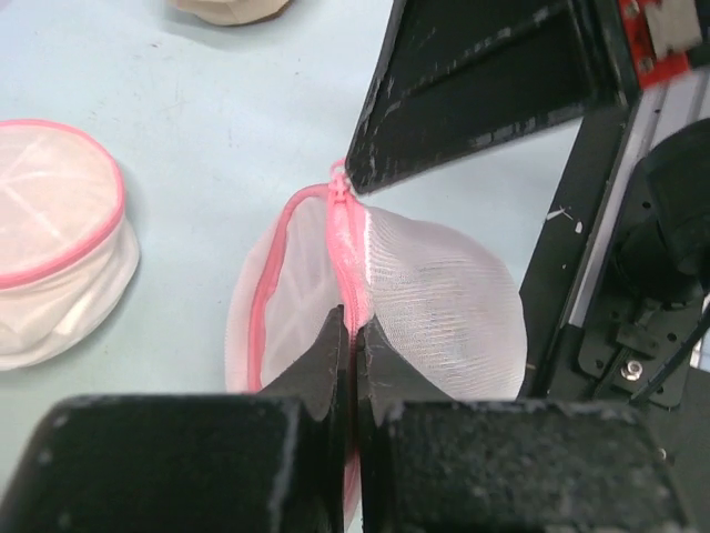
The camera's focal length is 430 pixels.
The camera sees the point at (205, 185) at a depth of 40.8 centimetres.
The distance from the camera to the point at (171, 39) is 49.2 centimetres.
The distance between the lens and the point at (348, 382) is 8.9 centimetres.
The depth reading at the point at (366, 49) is 45.6 centimetres.
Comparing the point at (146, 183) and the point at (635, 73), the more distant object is the point at (146, 183).
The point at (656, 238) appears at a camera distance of 28.5 centimetres.
